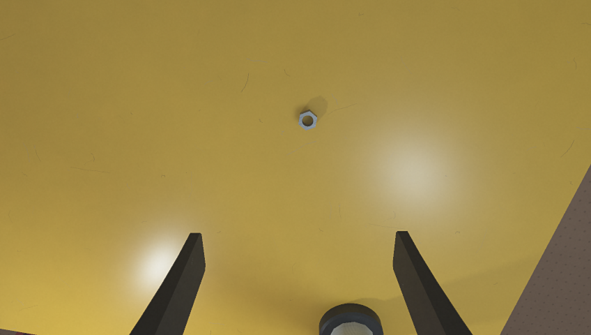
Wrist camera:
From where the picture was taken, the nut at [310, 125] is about 16.3 in away.
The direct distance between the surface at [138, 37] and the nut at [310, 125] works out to 8.1 in.
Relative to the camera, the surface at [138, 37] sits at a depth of 15.4 in.
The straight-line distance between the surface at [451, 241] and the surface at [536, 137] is 6.2 in.
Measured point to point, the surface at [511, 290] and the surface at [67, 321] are 24.9 in apart.
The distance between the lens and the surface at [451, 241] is 18.6 in.
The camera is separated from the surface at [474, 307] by 20.1 in.
